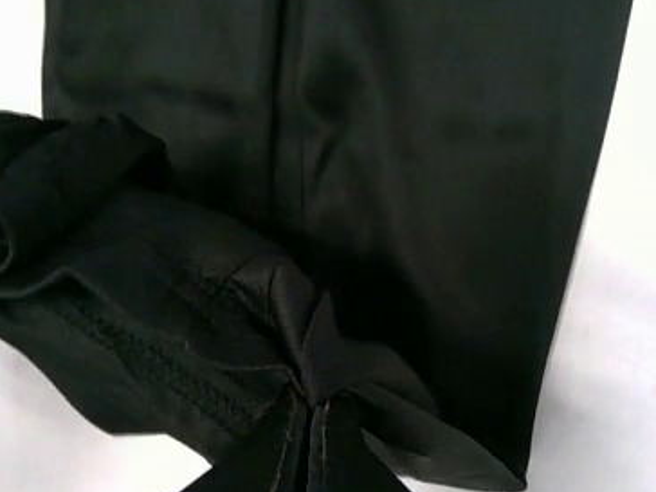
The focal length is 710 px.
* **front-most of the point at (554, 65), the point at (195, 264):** The point at (195, 264).
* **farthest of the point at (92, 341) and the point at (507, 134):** The point at (507, 134).
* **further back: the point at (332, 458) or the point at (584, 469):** The point at (584, 469).
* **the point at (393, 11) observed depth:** 229 millimeters.
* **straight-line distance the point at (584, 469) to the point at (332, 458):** 157 millimeters.
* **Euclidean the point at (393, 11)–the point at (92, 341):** 138 millimeters.
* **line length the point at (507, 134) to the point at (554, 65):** 24 millimeters.
